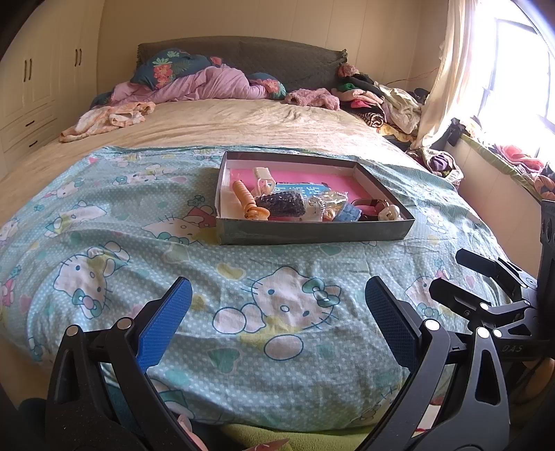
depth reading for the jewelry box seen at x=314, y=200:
291 mm
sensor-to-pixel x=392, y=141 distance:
1566 mm
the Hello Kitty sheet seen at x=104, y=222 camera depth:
245 mm
